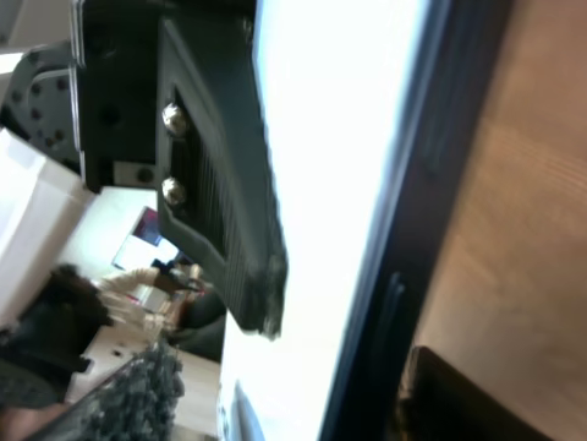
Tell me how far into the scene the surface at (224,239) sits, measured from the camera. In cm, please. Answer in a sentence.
The estimated depth of the surface at (224,239) from the camera is 7.8 centimeters.

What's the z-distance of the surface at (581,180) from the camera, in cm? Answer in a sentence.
The surface at (581,180) lies at roughly 44.3 centimeters from the camera.

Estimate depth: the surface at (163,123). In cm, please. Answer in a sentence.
The estimated depth of the surface at (163,123) from the camera is 10.1 centimeters.

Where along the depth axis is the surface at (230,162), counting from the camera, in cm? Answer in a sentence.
The surface at (230,162) lies at roughly 7.3 centimeters from the camera.

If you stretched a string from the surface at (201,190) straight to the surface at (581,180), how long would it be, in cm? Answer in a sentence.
The segment joining the surface at (201,190) and the surface at (581,180) has a length of 49.6 centimeters.

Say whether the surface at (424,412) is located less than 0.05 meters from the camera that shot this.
no

